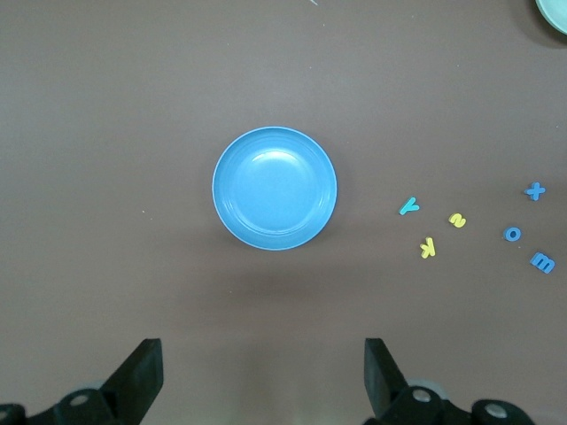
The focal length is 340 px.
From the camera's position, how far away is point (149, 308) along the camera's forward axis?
1.999 ft

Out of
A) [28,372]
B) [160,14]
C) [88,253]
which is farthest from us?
[28,372]

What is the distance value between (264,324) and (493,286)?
0.41 meters

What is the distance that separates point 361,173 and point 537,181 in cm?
29.5

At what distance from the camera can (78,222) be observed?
1.909ft

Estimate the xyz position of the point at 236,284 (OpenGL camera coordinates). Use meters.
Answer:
(-0.088, -0.119, -0.600)

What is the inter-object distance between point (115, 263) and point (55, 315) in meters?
0.15

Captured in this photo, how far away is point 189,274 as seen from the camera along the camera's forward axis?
0.60 metres

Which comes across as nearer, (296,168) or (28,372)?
(296,168)

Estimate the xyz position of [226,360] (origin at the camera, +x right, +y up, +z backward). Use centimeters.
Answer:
(-11.0, -26.5, -62.7)

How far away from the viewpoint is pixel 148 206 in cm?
57.6

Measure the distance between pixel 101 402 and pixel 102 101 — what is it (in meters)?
0.56

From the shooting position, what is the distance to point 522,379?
0.63m

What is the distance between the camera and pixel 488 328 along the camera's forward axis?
24.15 inches

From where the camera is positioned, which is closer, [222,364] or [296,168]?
[296,168]

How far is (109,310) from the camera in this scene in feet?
2.00

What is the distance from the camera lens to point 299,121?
0.55 meters
